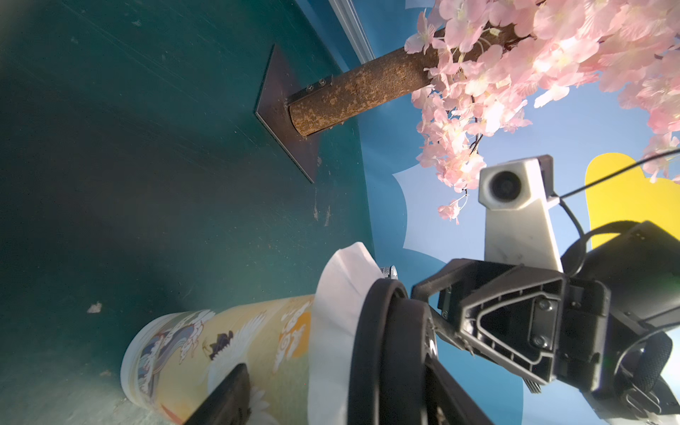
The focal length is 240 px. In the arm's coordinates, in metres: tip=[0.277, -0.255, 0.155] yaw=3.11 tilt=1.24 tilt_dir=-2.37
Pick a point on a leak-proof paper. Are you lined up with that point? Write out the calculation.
Leak-proof paper: pixel (331, 330)
Spot straight below the gripper: (185, 339)
Error right in the picture ≈ -0.015 m (measured parallel to the ground, though from here the point appears right of the landing spot)
Error up in the picture ≈ 0.012 m
Picture right, in the arm's axes = (cos(yaw), sin(yaw)) = (cos(3.11), sin(3.11)) = (-1.000, 0.032)
Picture up, in the arm's axes = (-sin(yaw), cos(yaw)) = (-0.032, -1.000)
Move = error right · picture right + error up · picture up = -0.015 · (-1.000, 0.032) + 0.012 · (-0.032, -1.000) = (0.015, -0.012) m
Target = tip + move = (0.277, -0.255) + (0.015, -0.012) = (0.292, -0.267) m
Distance to move = √(0.015² + (-0.012)²) = 0.019 m
Lined up (within 0.02 m)? 0.019 < 0.02, so yes
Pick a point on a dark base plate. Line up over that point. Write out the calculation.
Dark base plate: pixel (283, 122)
Spot straight below the gripper: (185, 339)
Error right in the picture ≈ 0.125 m
Error up in the picture ≈ 0.242 m
Picture right, in the arm's axes = (cos(yaw), sin(yaw)) = (cos(3.11), sin(3.11)) = (-1.000, 0.032)
Picture up, in the arm's axes = (-sin(yaw), cos(yaw)) = (-0.032, -1.000)
Move = error right · picture right + error up · picture up = 0.125 · (-1.000, 0.032) + 0.242 · (-0.032, -1.000) = (-0.133, -0.238) m
Target = tip + move = (0.277, -0.255) + (-0.133, -0.238) = (0.144, -0.493) m
Distance to move = √((-0.133)² + (-0.238)²) = 0.273 m
Lined up to begin with (within 0.02 m)? 0.273 ≥ 0.02, so no
